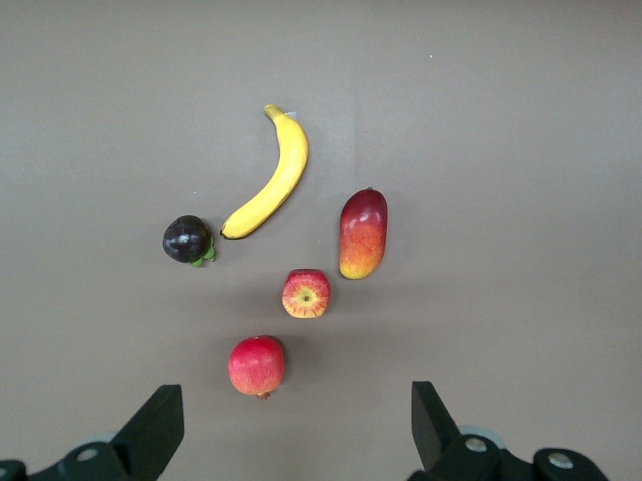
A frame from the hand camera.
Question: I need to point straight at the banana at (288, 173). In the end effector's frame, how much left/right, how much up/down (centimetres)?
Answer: left 3.7, up 12.4

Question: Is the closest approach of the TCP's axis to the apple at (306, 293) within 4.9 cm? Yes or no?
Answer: yes

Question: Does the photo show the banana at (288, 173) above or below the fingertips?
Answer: above

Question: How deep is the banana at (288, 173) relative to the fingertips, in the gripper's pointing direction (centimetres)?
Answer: 35.9

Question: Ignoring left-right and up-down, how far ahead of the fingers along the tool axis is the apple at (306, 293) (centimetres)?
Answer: 33.7

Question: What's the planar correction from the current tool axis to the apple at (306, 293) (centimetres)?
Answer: left 1.3, down 3.0

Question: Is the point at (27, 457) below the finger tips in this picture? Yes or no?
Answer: yes

